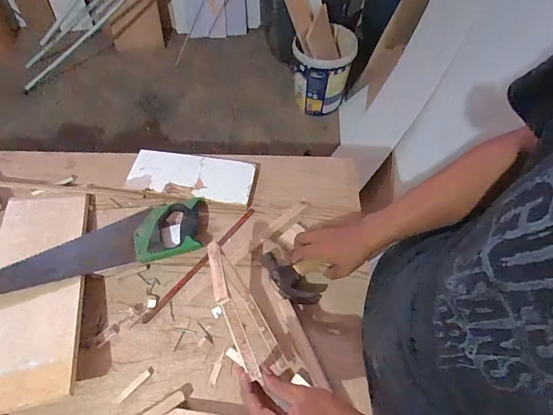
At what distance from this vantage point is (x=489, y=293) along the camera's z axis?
32.3 centimetres

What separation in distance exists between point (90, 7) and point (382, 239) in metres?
2.532

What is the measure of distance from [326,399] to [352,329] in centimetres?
22.6

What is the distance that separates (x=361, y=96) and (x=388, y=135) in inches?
13.17

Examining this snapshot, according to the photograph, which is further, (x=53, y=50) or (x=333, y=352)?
(x=53, y=50)

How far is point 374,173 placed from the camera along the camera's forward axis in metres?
1.500

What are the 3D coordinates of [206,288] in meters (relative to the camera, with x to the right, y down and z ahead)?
(-0.135, 0.155, 0.666)

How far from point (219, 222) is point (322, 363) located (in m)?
0.339

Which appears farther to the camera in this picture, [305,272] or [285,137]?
[285,137]

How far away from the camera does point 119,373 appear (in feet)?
1.929

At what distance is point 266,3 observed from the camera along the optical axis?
7.586 feet

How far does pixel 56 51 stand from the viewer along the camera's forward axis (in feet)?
7.312

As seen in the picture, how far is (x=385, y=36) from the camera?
1805 millimetres

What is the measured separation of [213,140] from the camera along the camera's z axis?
2033 mm

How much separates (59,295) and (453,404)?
61.4 cm

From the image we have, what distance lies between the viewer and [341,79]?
1.901 metres

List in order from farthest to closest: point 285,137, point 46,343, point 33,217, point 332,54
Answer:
point 285,137 > point 332,54 > point 33,217 > point 46,343

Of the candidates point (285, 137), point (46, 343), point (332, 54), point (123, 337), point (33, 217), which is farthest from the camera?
point (285, 137)

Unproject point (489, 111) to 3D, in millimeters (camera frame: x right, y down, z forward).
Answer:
(658, -297, 1134)

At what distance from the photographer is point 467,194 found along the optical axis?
1.666ft

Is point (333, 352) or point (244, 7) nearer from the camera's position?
point (333, 352)

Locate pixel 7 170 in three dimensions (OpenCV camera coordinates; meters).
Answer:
(-0.646, -0.088, 0.807)

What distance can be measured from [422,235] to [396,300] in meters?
0.113
